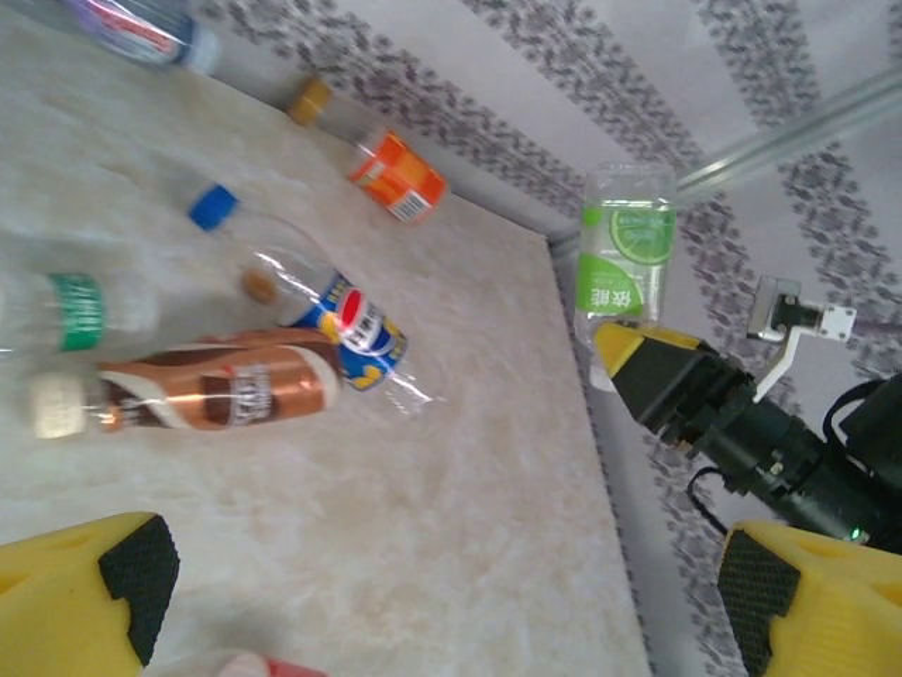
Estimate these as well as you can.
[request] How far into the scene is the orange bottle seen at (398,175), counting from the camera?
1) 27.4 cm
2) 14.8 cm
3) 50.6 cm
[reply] 3
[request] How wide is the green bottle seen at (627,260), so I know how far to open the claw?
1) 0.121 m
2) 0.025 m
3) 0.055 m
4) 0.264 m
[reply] 3
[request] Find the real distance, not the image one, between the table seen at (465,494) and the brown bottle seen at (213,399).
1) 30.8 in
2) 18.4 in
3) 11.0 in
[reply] 3
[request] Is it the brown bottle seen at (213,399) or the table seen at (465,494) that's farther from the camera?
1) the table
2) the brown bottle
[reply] 1
